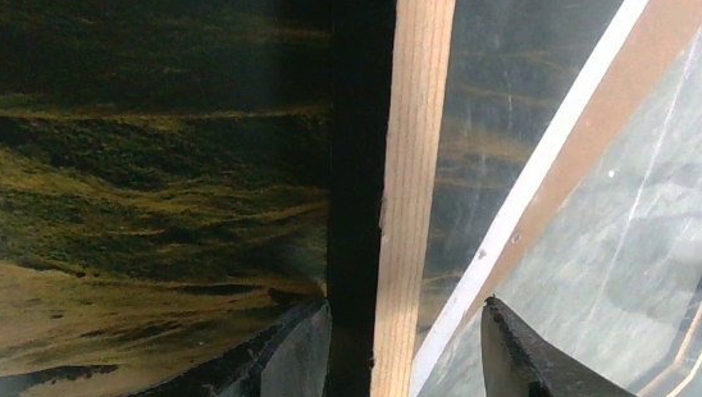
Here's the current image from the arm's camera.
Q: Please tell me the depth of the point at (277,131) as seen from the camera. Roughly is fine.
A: around 5 inches
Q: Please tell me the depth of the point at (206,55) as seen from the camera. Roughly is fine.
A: around 4 inches
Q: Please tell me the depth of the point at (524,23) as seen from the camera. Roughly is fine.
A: around 6 inches
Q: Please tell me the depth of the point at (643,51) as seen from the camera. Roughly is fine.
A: around 7 inches
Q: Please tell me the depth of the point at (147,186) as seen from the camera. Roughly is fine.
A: around 4 inches
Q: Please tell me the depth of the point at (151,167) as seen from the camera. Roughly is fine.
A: around 4 inches
